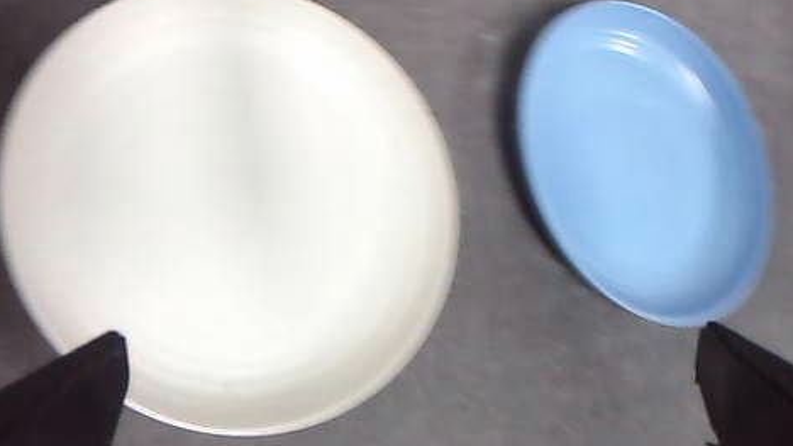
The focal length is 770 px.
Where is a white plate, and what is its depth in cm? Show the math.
Position in the image: (226, 204)
Edges: (37, 62), (417, 347)
Apparent span = sqrt((417 - 37)^2 + (347 - 62)^2) = 475 px
Physical span: about 20.7 cm
Distance from the camera = focal length * physical span / apparent span = 770 * 20.7 / 475 = 33.6 cm
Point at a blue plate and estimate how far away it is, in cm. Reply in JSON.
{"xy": [644, 161], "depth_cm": 48.9}
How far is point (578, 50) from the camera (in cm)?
48.1
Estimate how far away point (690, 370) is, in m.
0.472
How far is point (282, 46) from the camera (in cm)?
38.4
